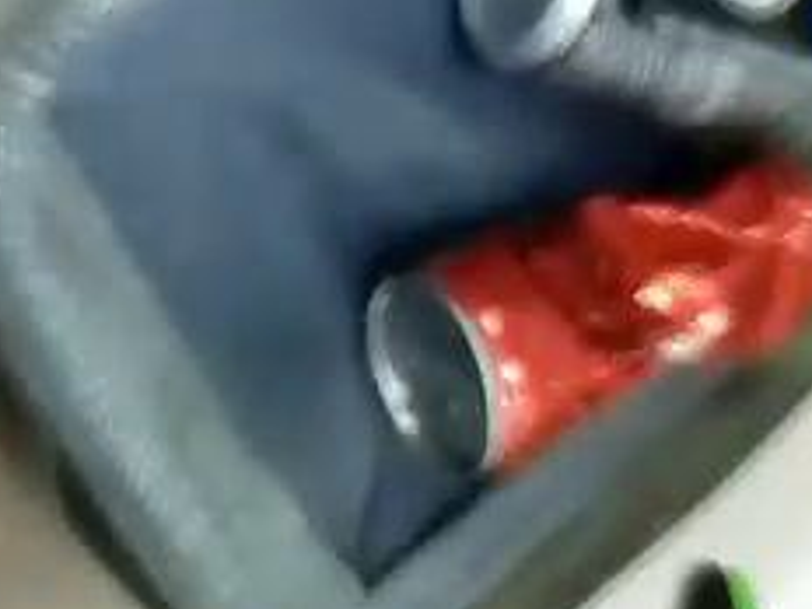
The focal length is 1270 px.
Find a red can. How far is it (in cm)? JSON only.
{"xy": [540, 320], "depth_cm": 28.3}
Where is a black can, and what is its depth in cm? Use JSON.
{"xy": [663, 5], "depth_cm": 29.4}
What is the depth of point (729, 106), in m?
0.312
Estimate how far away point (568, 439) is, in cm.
34.9
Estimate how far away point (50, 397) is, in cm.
20.6
